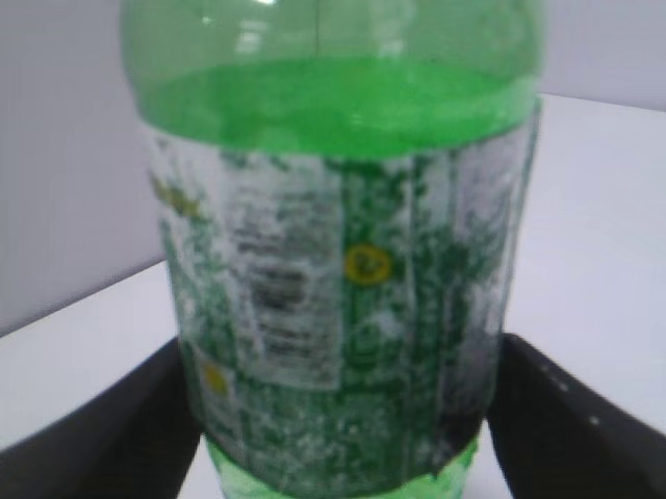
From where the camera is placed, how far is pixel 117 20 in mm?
278

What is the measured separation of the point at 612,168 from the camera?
19.11 inches

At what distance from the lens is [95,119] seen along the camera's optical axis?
289 millimetres

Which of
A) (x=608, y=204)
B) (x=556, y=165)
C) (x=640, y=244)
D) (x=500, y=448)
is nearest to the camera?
(x=500, y=448)

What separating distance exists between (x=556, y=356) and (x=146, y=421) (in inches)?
8.62

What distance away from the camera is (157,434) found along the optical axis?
0.09 meters

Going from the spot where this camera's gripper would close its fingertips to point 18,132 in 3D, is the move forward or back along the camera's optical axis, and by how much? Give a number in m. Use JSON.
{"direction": "forward", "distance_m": 0.141}

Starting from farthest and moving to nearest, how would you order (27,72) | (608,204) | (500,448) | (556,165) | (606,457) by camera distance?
(556,165) > (608,204) > (27,72) > (500,448) > (606,457)

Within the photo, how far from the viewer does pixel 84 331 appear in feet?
0.83

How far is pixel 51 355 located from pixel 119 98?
146 millimetres

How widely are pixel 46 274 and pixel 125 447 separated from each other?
242 millimetres

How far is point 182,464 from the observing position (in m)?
0.10

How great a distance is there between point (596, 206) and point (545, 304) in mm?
162

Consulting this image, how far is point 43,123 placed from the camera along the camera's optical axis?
0.27m

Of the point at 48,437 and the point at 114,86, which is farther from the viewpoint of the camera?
the point at 114,86

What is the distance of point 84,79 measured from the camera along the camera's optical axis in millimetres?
277

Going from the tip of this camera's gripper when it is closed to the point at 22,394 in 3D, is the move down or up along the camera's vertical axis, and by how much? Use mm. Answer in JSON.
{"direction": "down", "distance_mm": 33}

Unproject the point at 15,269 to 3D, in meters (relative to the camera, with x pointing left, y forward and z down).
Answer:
(0.171, 0.274, 0.018)

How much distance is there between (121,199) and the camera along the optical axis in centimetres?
31.5

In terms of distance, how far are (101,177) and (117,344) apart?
109mm

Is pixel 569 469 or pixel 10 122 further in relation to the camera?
pixel 10 122

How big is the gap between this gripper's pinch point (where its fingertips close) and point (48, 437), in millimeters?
63

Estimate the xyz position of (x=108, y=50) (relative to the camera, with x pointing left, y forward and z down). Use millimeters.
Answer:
(124, 281, -101)

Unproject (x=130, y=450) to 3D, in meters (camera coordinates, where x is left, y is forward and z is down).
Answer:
(0.033, 0.082, 0.034)

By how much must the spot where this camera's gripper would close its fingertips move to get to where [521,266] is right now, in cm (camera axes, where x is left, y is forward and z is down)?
(-11.4, 20.2, -1.3)

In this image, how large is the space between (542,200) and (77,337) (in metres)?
0.34

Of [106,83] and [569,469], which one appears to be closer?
[569,469]
